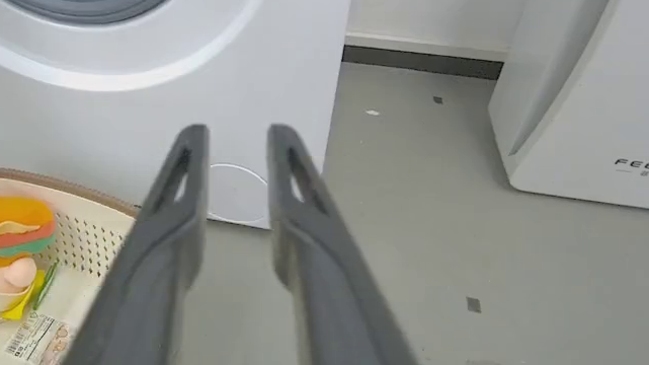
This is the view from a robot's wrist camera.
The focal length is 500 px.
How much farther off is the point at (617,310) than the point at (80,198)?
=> 183 mm
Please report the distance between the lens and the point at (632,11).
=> 619 mm
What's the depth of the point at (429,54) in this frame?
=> 1060 mm
